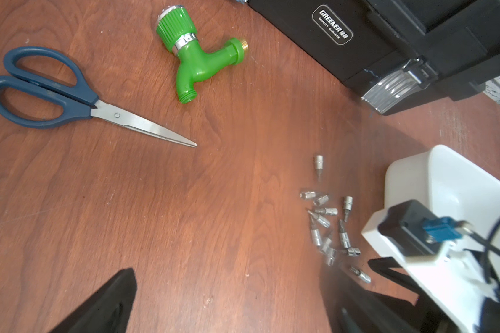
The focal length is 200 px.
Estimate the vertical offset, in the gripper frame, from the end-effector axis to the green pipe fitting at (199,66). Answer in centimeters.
7.7 cm up
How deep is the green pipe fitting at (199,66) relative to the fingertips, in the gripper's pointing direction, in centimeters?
16.9 cm
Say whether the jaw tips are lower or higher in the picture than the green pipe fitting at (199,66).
lower
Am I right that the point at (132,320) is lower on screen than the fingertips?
yes
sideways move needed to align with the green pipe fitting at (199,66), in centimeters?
3.2 cm to the left
